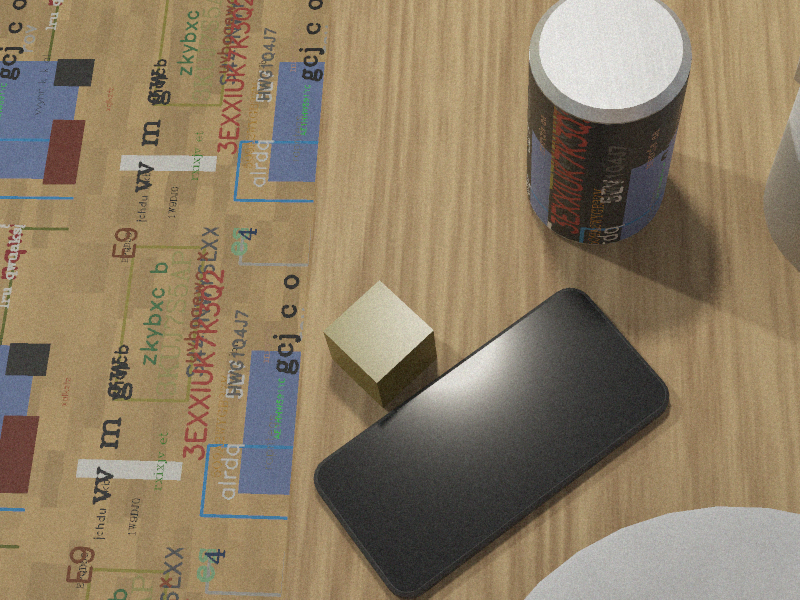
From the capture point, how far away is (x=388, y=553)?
24.43 inches

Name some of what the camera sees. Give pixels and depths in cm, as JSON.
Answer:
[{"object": "can", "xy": [603, 115], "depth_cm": 57.0}, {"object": "block", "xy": [381, 344], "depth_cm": 63.0}]

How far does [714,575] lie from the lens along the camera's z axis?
1.980 ft

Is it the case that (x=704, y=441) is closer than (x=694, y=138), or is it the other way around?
(x=704, y=441)

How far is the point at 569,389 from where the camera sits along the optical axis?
2.113ft

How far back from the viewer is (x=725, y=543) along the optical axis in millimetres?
605

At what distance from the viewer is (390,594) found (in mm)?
622

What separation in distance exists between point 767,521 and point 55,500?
85.7 cm

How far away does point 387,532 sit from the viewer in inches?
24.58

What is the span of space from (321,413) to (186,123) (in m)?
0.859

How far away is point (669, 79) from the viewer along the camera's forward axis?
57.2 centimetres

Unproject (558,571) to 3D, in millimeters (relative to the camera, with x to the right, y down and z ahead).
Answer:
(67, 114, 603)

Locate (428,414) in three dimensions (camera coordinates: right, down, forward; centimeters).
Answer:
(1.3, 5.2, 64.4)

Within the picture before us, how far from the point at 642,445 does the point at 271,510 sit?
0.705 m

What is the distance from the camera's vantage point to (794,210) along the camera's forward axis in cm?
63.5

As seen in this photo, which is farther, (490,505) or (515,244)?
(515,244)

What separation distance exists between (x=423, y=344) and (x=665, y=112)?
0.147 meters

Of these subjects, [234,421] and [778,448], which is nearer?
[778,448]
